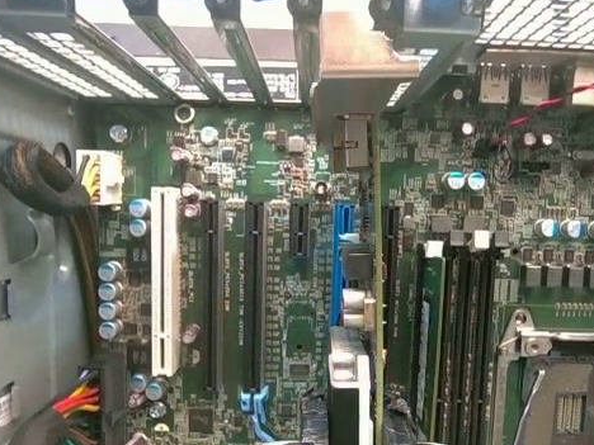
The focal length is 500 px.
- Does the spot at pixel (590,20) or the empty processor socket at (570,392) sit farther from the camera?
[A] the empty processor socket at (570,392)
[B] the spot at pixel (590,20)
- A
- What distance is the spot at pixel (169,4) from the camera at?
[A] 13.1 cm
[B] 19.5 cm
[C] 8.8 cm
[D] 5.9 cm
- A
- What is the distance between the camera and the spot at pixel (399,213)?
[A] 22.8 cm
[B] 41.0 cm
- A
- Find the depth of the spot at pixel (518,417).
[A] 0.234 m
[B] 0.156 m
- A
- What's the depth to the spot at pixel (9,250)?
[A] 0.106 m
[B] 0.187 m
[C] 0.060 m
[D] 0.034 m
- B
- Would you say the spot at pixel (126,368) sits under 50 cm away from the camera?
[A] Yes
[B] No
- A
